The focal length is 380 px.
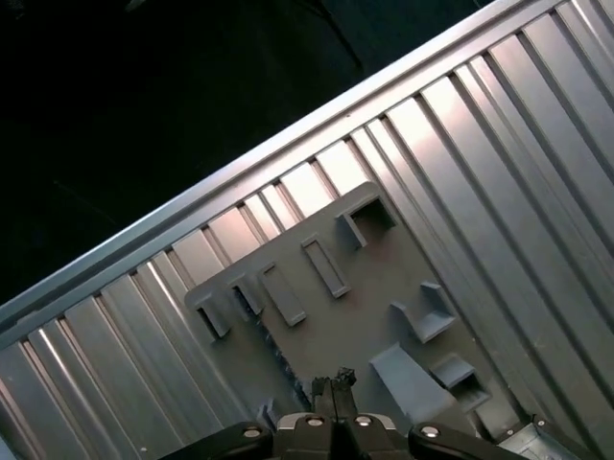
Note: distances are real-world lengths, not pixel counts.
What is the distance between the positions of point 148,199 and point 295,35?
0.692 m

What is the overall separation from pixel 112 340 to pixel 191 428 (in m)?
0.110

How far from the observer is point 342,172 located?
0.360 m

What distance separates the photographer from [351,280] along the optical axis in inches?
13.74

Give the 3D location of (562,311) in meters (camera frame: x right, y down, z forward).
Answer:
(0.243, 0.073, 0.356)

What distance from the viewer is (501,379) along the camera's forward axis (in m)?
0.355

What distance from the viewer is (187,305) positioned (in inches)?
13.66

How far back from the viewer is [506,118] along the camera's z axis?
362mm

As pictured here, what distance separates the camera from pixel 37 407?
1.141 ft

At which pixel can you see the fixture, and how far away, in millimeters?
(355, 317), 347 millimeters

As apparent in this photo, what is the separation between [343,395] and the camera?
150mm

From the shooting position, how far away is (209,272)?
0.354 meters

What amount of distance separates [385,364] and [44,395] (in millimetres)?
313

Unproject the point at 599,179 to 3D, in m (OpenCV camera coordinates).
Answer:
(0.280, -0.053, 0.359)

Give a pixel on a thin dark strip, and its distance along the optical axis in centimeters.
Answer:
(272, 347), 34.6 centimeters

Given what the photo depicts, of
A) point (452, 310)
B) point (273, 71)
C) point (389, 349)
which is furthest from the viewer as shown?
point (273, 71)

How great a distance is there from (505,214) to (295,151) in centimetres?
20.7

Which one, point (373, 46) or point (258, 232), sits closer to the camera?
point (258, 232)

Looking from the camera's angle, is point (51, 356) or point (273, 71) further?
point (273, 71)
